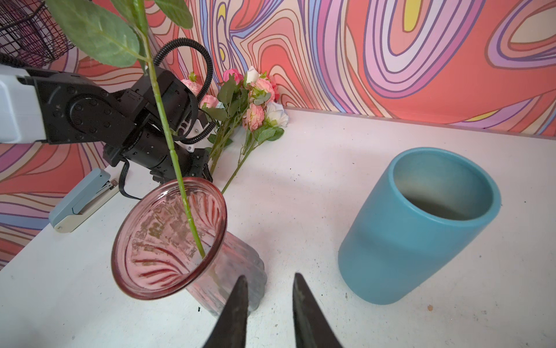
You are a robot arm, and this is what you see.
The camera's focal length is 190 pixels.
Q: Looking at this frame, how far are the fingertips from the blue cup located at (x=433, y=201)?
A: My estimate: 190 mm.
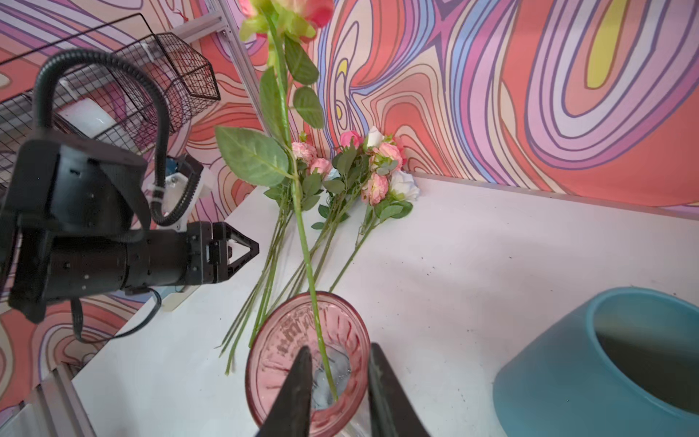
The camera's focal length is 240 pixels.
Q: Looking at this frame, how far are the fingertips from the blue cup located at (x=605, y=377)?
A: My estimate: 163 mm.
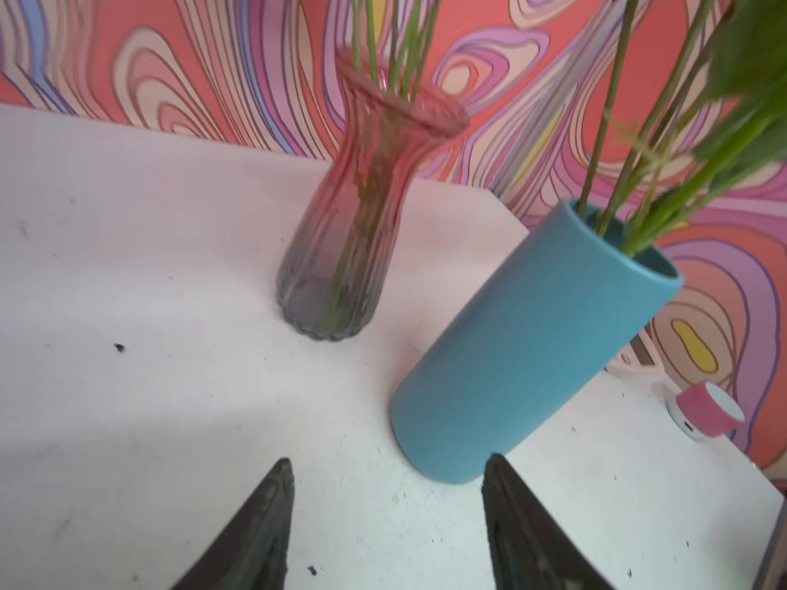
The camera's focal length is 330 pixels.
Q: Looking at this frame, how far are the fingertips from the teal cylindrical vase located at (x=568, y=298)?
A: My estimate: 128 mm.
